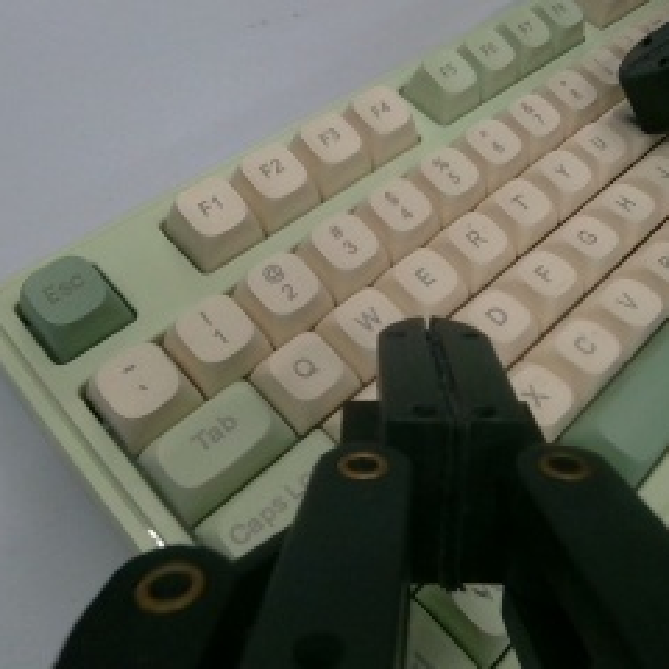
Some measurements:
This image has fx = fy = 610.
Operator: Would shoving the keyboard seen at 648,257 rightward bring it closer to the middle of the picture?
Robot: no
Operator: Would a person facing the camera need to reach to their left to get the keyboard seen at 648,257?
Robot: yes
